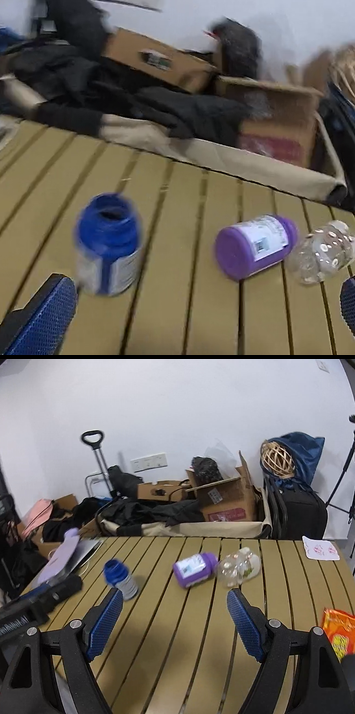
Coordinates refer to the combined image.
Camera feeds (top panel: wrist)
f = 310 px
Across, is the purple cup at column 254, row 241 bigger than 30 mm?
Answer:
yes
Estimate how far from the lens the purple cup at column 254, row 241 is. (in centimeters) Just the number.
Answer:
33
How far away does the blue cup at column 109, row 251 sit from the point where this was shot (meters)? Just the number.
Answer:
0.25
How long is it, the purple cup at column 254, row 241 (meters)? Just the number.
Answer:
0.10
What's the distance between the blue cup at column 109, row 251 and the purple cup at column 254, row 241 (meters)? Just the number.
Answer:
0.15
